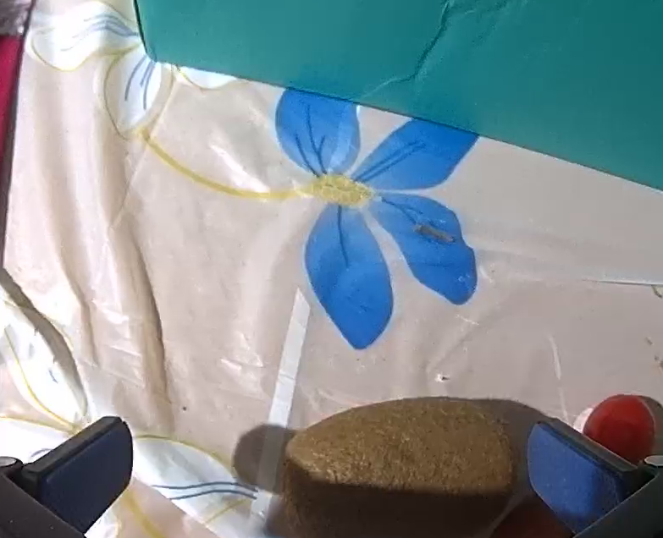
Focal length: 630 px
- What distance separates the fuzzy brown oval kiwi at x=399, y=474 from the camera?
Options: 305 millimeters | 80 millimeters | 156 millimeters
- 156 millimeters
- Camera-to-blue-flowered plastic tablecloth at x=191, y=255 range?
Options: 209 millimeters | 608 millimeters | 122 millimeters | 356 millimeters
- 209 millimeters
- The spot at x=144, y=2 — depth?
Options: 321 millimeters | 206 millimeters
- 206 millimeters
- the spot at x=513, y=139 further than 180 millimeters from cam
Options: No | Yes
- Yes
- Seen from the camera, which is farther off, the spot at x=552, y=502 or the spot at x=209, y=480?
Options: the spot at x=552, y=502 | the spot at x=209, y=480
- the spot at x=209, y=480
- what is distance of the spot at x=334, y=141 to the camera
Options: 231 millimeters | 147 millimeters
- 231 millimeters
